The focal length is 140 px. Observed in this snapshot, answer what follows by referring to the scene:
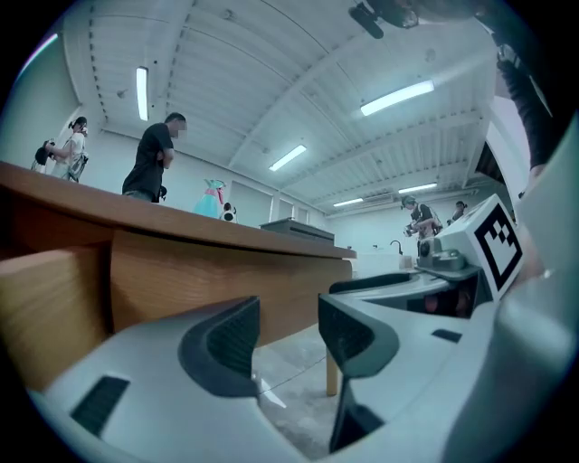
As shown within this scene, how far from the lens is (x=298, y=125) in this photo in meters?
2.252

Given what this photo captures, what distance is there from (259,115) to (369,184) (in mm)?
3696

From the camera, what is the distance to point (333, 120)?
205.8 cm

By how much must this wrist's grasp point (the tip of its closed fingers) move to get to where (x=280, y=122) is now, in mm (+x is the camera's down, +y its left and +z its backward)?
(-2126, 182, -2109)

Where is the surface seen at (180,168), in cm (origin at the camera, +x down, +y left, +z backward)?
(-153.2, 267.6, -268.5)

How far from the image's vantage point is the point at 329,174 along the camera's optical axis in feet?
12.332

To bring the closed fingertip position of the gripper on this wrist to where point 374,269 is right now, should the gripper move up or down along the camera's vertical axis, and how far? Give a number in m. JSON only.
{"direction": "down", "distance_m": 0.559}

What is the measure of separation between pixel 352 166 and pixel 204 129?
368.4 cm

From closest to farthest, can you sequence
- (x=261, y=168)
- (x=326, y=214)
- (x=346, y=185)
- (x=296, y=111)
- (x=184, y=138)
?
(x=296, y=111), (x=184, y=138), (x=261, y=168), (x=346, y=185), (x=326, y=214)

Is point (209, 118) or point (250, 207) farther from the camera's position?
point (250, 207)

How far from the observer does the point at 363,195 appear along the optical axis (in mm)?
4412

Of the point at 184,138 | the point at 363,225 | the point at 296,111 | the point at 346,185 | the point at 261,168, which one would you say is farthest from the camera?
the point at 363,225

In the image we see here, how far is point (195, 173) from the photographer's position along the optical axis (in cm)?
295.9

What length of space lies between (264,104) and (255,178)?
2.313 metres

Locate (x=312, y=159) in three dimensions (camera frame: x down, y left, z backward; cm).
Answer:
(-181.4, -59.8, -323.6)

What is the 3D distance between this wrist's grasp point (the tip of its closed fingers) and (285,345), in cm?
65.7

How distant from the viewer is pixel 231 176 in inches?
144.06

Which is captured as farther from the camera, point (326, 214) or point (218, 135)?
point (326, 214)

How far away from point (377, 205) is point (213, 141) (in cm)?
533.0

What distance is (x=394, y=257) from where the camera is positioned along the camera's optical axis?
1.687 meters

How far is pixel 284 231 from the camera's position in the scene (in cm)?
115.4

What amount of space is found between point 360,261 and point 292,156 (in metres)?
2.464

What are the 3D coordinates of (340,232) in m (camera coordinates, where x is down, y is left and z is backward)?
(0.093, -2.102, -5.386)

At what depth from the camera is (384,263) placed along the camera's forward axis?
1779mm

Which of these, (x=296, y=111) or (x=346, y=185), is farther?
(x=346, y=185)

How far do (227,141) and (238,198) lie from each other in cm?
161.4

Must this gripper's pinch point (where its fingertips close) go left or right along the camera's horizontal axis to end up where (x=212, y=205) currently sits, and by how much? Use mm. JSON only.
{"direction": "left", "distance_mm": 221}
